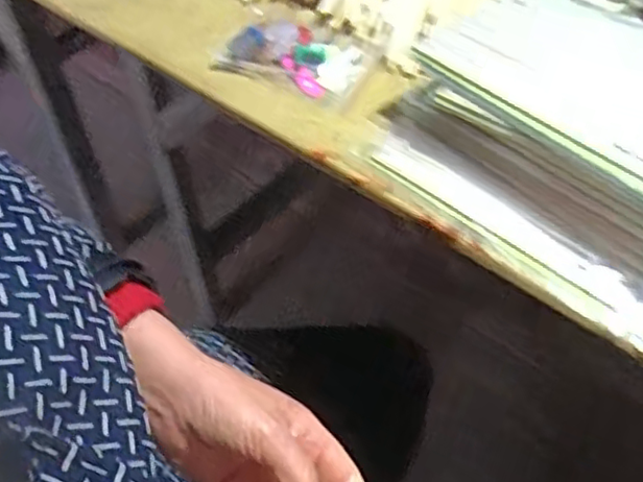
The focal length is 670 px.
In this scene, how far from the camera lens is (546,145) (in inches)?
15.61

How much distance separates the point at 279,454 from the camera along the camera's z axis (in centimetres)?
36.0

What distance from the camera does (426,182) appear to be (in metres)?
0.44

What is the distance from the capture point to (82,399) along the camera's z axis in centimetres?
25.5

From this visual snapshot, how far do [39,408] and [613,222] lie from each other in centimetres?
31.2

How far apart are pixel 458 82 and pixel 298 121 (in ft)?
0.38

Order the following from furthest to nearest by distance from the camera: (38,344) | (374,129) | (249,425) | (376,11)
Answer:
1. (376,11)
2. (374,129)
3. (249,425)
4. (38,344)

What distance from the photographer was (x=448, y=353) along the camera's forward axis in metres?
1.21

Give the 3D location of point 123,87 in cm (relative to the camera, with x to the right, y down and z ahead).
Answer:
(-27.7, -21.6, 94.2)

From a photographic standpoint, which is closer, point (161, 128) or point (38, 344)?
point (38, 344)

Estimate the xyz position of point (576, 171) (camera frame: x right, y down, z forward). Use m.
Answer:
(0.148, -0.040, 0.388)

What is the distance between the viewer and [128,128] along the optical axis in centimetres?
97.4

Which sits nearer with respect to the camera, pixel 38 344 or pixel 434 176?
pixel 38 344

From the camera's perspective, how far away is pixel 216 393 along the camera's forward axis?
37.0cm

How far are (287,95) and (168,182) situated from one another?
546 millimetres

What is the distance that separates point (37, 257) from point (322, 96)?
0.921ft

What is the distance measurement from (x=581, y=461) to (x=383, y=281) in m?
0.45

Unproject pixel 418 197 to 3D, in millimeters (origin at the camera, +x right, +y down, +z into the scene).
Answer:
(62, -28, 432)

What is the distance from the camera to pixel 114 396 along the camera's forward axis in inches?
10.52

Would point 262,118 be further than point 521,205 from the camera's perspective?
Yes

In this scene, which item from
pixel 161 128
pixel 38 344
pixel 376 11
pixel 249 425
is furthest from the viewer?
pixel 161 128

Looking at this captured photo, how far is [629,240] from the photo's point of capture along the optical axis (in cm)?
38.0

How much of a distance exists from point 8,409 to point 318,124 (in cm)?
29.9
